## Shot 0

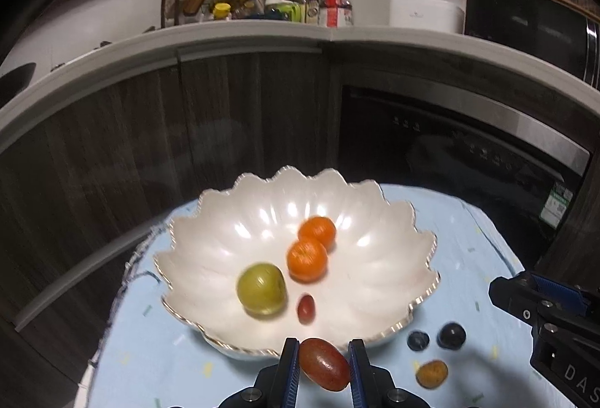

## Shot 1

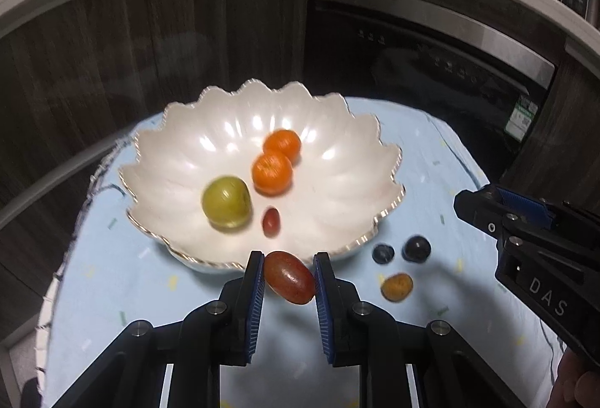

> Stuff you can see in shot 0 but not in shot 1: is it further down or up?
up
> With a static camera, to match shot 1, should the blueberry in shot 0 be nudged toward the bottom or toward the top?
toward the top
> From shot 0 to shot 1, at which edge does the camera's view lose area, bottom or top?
top
